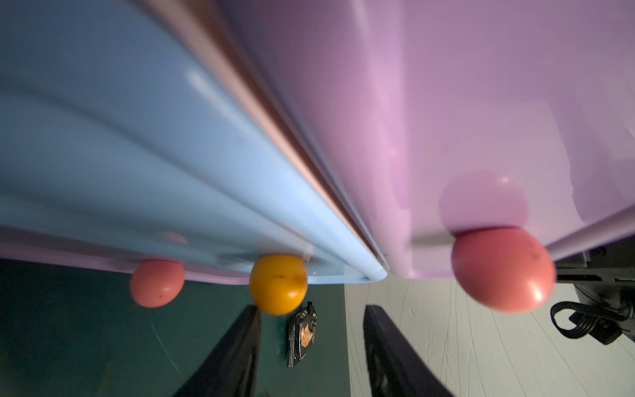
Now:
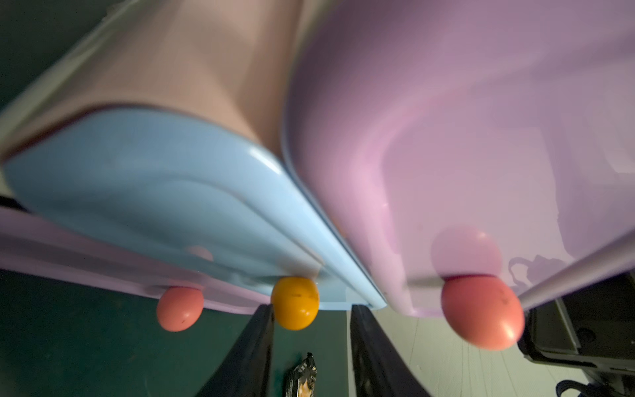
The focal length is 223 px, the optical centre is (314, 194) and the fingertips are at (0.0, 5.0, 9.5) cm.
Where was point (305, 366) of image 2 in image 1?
[306, 313]
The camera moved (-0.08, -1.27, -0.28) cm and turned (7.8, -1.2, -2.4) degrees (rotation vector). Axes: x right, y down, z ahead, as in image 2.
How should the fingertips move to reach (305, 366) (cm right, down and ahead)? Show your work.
In image 1: (306, 313)
Lens distortion: small, but non-square pixels can throw off triangulation
Depth by eye: about 30.2 cm
Right of the camera: about -1.2 cm
Down from the camera: about 21.9 cm
Offset = (right, down, depth) - fingertips = (-1.2, 21.9, 30.2) - (0.0, 5.0, 9.5) = (-1.2, 16.9, 20.7) cm
Between the fingers? no
